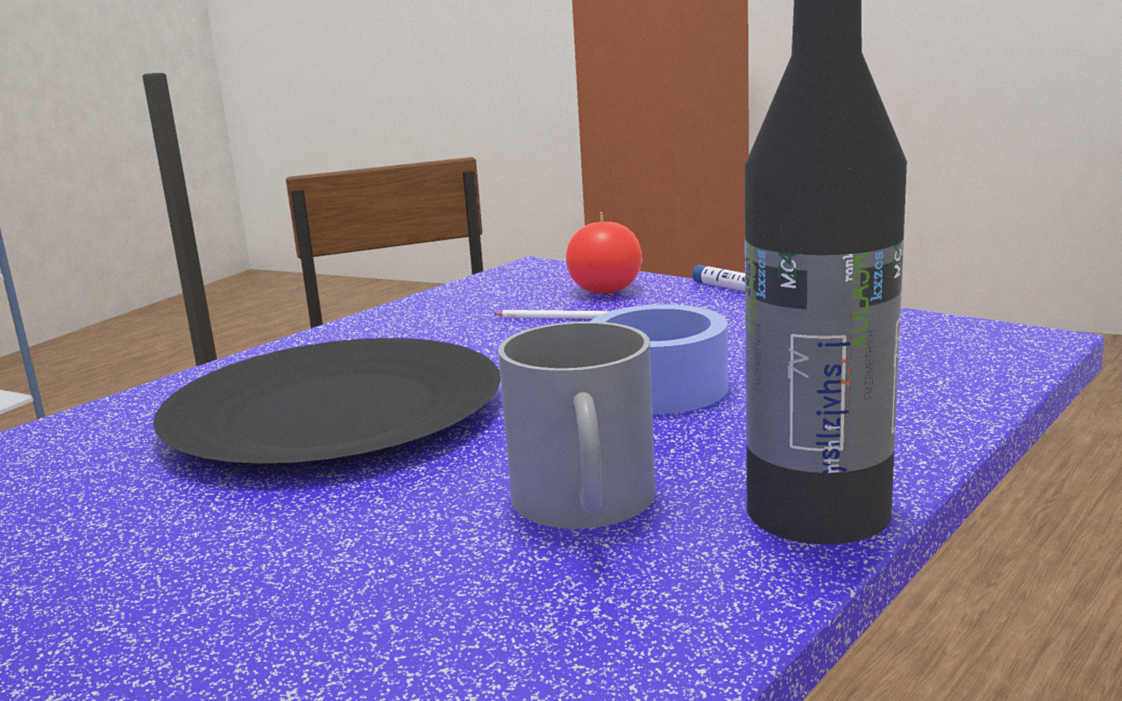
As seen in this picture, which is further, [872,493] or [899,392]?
[899,392]

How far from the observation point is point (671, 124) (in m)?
2.806

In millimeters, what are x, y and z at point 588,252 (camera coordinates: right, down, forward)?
(25, -90, 957)

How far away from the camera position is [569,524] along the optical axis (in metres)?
0.558

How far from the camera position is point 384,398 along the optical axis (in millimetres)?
752

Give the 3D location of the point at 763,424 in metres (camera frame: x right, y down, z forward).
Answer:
(0.102, 0.037, 0.525)

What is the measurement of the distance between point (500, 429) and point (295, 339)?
30.1 cm

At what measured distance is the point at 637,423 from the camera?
554 millimetres

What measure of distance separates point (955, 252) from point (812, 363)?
11.115ft

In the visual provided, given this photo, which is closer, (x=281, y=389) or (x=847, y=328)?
(x=847, y=328)

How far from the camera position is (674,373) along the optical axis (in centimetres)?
69.3

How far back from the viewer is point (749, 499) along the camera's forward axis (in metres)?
0.554

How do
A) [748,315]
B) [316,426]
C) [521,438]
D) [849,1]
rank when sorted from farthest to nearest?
[316,426]
[521,438]
[748,315]
[849,1]

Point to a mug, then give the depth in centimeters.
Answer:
[556,414], 53.8 centimeters

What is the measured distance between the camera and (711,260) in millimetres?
3063

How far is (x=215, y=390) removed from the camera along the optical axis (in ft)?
2.513

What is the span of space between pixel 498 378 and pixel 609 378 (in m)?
0.215

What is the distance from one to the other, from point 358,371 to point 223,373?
10.1 cm
